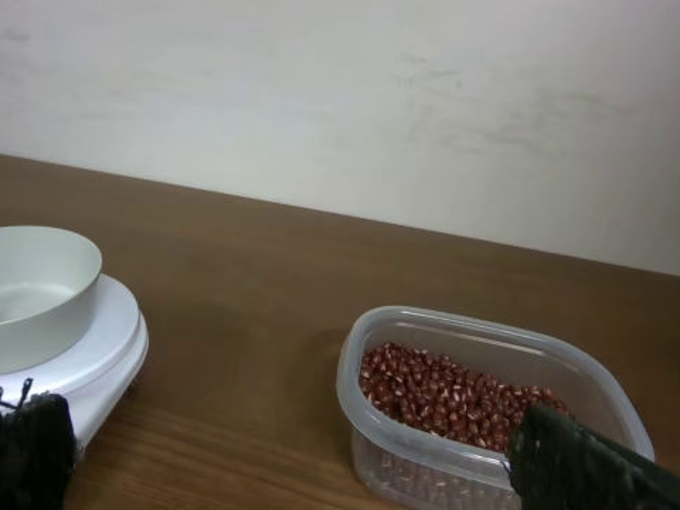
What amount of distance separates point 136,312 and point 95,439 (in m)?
0.09

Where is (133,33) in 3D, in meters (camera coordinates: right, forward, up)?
(-0.264, 0.562, 0.284)

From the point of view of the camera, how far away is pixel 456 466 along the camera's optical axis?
0.742 ft

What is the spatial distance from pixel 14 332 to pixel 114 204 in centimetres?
36.4

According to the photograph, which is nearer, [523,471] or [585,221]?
[523,471]

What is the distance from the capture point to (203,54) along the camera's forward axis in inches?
22.22

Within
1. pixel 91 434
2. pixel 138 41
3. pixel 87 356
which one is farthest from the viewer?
pixel 138 41

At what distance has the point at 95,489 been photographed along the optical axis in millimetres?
245

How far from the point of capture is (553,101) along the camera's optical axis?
0.55 metres

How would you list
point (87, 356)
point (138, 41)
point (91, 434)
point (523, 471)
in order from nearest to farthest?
point (523, 471) < point (91, 434) < point (87, 356) < point (138, 41)

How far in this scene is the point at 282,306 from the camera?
1.398ft

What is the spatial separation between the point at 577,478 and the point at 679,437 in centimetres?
36.5

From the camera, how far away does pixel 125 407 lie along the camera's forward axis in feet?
0.97

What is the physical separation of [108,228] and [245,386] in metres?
0.29

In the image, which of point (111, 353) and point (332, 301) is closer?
point (111, 353)

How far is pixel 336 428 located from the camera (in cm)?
31.3

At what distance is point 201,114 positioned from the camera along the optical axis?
1.966 ft

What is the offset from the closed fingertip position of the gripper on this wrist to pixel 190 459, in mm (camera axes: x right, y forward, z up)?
(-83, 178, -90)

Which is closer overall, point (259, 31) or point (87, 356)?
point (87, 356)

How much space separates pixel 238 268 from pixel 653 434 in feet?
1.23

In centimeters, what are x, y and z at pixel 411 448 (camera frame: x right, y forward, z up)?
(3.4, 22.8, -9.5)

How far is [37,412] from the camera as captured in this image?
0.08 metres

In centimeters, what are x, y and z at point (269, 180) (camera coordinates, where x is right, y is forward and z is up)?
(-9.8, 62.9, 10.2)

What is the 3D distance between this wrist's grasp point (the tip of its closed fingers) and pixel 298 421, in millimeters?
233

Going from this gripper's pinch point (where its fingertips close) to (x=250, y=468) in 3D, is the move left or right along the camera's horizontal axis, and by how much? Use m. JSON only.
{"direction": "left", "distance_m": 0.046}

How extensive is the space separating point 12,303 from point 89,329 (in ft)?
0.21

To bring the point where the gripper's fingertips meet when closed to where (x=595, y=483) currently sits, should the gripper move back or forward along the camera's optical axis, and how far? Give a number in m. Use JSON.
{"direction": "back", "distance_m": 0.020}
